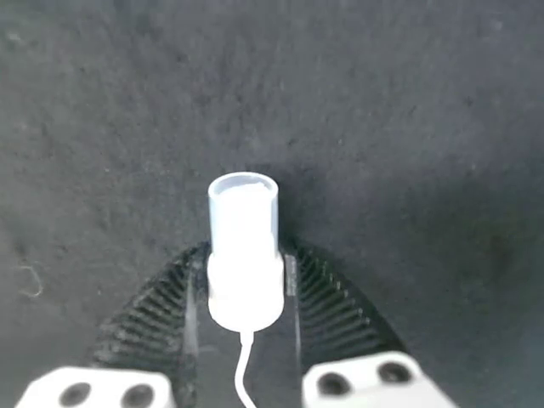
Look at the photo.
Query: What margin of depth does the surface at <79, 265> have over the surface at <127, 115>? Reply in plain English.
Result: The depth gap between the surface at <127, 115> and the farther surface at <79, 265> is 1.1 inches.
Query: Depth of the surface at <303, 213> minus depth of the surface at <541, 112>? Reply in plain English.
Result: The camera's distance to the surface at <303, 213> is greater than its distance to the surface at <541, 112> by 0.9 inches.
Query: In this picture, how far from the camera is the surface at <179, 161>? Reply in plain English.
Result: Measured from the camera, the surface at <179, 161> is 4.4 inches away.
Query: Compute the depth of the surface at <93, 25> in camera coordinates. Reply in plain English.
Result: In camera coordinates, the surface at <93, 25> has a depth of 3.8 inches.
